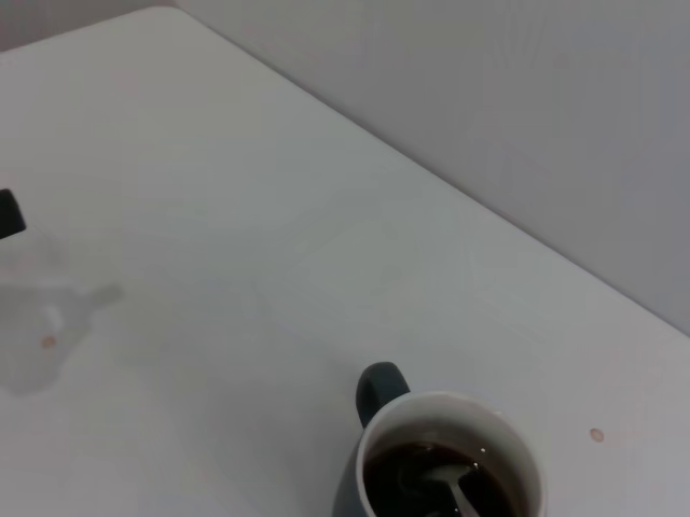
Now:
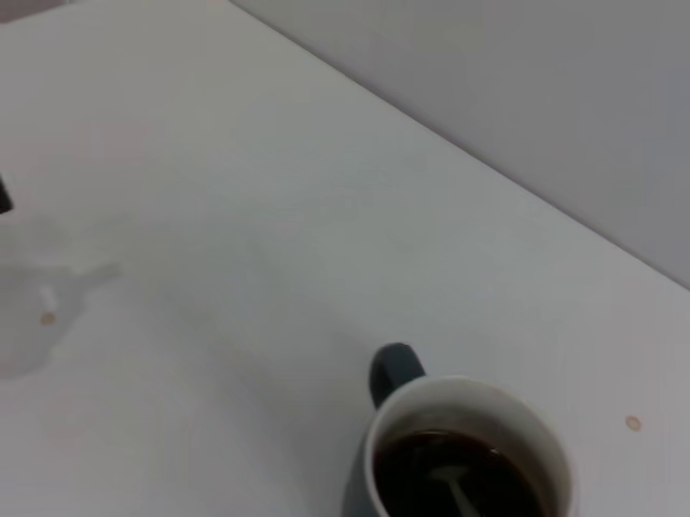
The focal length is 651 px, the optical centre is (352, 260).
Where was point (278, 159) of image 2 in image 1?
[267, 188]
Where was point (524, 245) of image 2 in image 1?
[497, 270]
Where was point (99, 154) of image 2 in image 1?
[95, 181]
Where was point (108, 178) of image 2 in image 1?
[104, 204]
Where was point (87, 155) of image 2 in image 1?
[84, 182]
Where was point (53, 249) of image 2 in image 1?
[53, 273]
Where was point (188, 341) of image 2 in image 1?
[184, 361]
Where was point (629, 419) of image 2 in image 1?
[592, 431]
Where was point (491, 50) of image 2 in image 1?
[465, 90]
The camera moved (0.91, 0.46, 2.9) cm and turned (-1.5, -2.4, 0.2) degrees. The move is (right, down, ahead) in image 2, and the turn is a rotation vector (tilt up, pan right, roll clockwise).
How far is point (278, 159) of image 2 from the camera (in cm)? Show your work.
Match in image 1: (267, 188)
Lens distortion: small
Without the rotation = (267, 188) rotated by (1.5, 2.4, -0.2) degrees = (294, 171)
Parallax in x = 294 - 278 = 16 px
Pixels from centre = 294 - 352 = -58 px
Depth = (focal length × move right - pixels from centre × move ahead) / parallax = (651 × 0.91 - (-58) × 2.9) / 16 = (592.41 - (-168.2)) / 16 = 760.61 / 16 = 47.5 cm
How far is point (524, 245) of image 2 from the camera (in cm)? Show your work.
Match in image 1: (497, 270)
Lens distortion: small
Without the rotation = (497, 270) rotated by (1.5, 2.4, -0.2) degrees = (526, 252)
Parallax in y = 252 - 245 = 7 px, too small to triangulate
Estimated depth ≈ 43.9 cm
